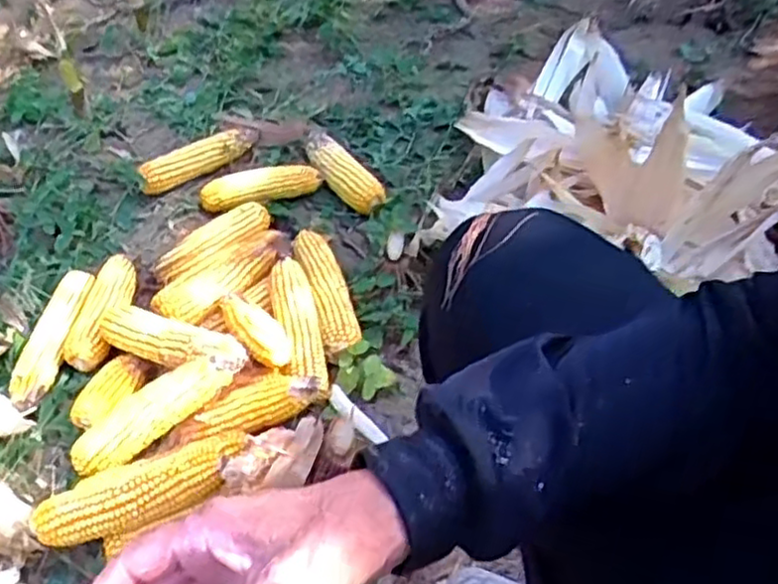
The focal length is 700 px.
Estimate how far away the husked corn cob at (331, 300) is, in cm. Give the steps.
Opposite edges: (305, 229), (346, 349)
Real span: about 16.3 cm
Span in the image = sqrt((346 - 305)^2 + (349 - 229)^2) = 127 px
Distance = focal length * real span / span in the image = 700 * 16.3 / 127 = 89.8 cm
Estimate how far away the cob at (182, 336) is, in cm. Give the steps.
Opposite edges: (99, 321), (246, 364)
Real span: about 18.2 cm
Span in the image = sqrt((246 - 99)^2 + (364 - 321)^2) = 153 px
Distance = focal length * real span / span in the image = 700 * 18.2 / 153 = 83.3 cm
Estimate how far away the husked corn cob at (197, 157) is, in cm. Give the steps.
Opposite edges: (142, 182), (258, 133)
Real span: about 20.3 cm
Span in the image = sqrt((258 - 142)^2 + (182 - 133)^2) = 126 px
Distance = focal length * real span / span in the image = 700 * 20.3 / 126 = 112.8 cm
